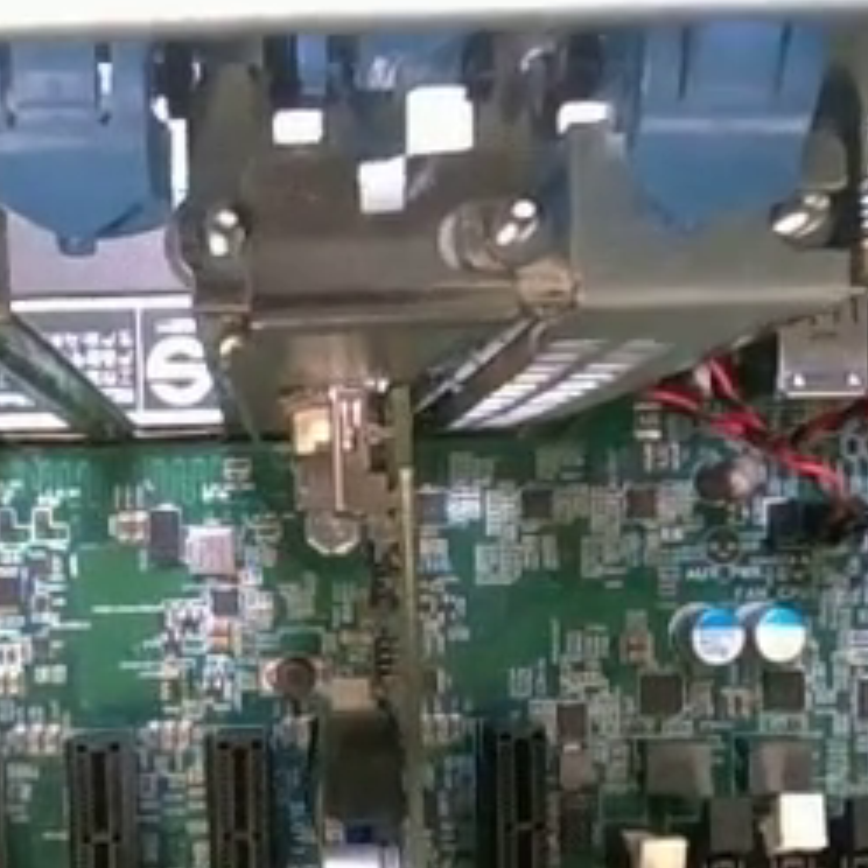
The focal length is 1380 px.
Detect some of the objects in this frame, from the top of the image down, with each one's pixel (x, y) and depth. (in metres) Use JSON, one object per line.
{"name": "blue plastic clip", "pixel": [362, 78], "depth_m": 0.093}
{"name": "blue plastic clip", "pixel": [715, 117], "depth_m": 0.083}
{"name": "blue silver capacitor", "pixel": [708, 635], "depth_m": 0.204}
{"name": "blue silver capacitor", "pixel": [778, 635], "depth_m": 0.201}

